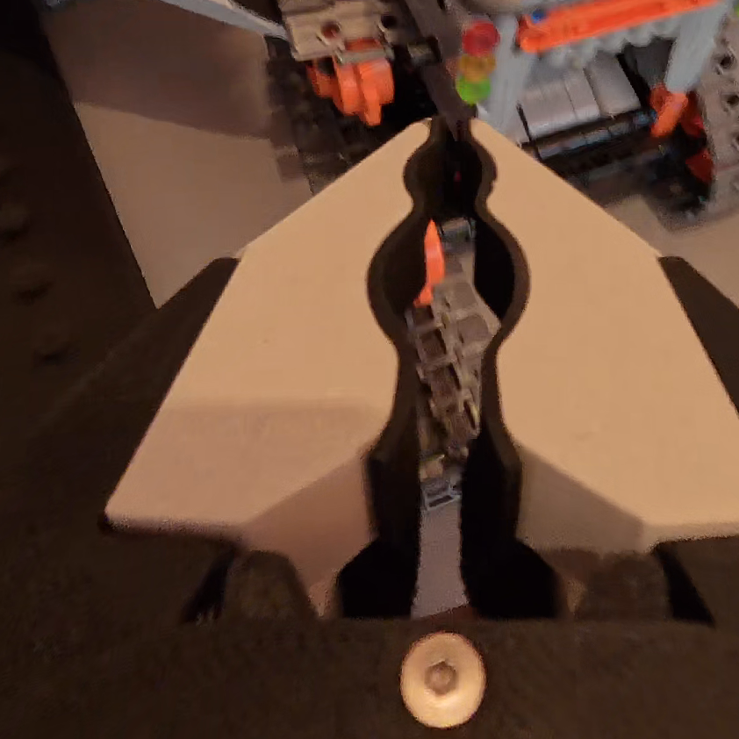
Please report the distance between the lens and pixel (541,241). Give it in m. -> Roughly 0.094 metres.
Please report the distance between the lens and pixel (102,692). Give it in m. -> Maybe 0.058 metres.
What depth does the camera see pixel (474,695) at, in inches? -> The depth is 2.3 inches.
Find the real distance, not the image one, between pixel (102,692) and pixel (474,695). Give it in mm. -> It comes to 26 millimetres.
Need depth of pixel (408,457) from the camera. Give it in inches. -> The camera is 3.2 inches from pixel (408,457).
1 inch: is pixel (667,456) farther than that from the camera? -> Yes
